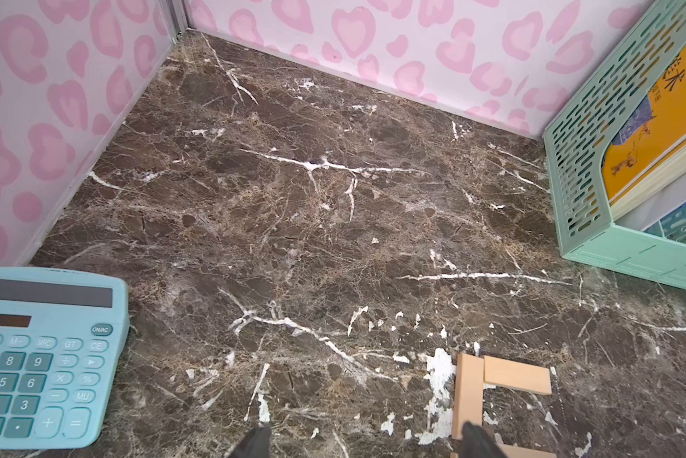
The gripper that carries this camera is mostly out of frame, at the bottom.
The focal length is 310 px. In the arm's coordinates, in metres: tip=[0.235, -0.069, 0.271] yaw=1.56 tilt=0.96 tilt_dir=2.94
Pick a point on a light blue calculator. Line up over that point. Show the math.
Light blue calculator: at (36, 372)
Going straight down, the gripper lands at: (301, 435)
Gap right in the picture ≈ -0.235 m
Gap up in the picture ≈ 0.048 m
Picture right, in the arm's axes = (cos(yaw), sin(yaw)) = (cos(1.56), sin(1.56)) = (0.011, 1.000)
Picture up, in the arm's axes = (-sin(yaw), cos(yaw)) = (-1.000, 0.011)
Move = gap right × picture right + gap up × picture up = -0.235 × (0.011, 1.000) + 0.048 × (-1.000, 0.011) = (-0.051, -0.234) m
Goal = tip + move = (0.235, -0.069) + (-0.051, -0.234) = (0.184, -0.303) m
Length of the move = √((-0.051)² + (-0.234)²) = 0.239 m
Lined up before moving (within 0.02 m)? 0.239 ≥ 0.02, so no
